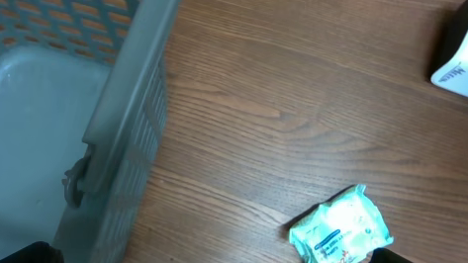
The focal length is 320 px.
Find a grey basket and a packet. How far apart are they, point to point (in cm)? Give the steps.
Grey basket: pixel (28, 45), depth ≈ 39.7 cm
Packet: pixel (340, 231), depth ≈ 36.7 cm
Offset in the image plane ≈ 43.7 cm
Depth offset = 39.7 − 36.7 = 3.0 cm
Straight-line distance = √(offset in the image plane² + depth offset²) = √(43.7² + 3.0²) = 43.8 cm
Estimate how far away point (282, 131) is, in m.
0.411
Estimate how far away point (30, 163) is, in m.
0.383
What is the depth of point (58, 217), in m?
0.373
